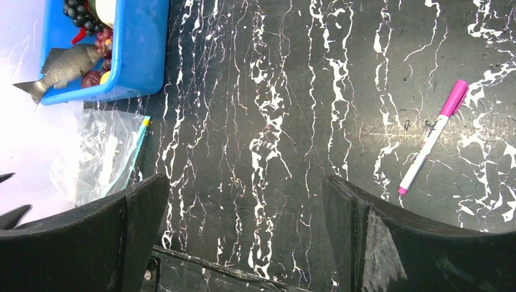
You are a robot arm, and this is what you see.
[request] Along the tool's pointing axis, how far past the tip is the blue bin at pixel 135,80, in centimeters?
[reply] 32.8
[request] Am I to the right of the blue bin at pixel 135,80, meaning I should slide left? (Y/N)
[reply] Y
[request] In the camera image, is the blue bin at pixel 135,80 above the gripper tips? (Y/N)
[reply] Y
